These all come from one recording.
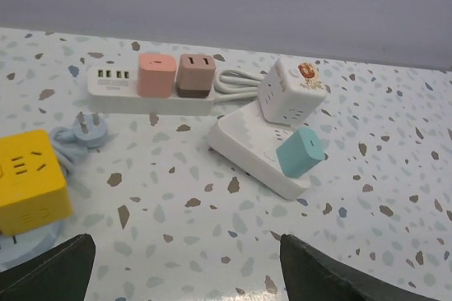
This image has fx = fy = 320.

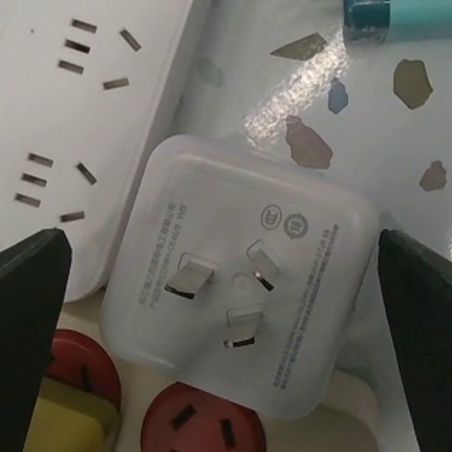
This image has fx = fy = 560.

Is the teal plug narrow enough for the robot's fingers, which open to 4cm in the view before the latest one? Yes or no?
no

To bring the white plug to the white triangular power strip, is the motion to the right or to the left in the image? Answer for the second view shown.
left

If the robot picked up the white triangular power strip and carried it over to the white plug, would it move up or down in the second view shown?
down

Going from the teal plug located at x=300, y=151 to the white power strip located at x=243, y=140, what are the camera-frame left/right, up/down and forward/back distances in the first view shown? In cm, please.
left: 5.9; up: 1.4; forward: 1.9

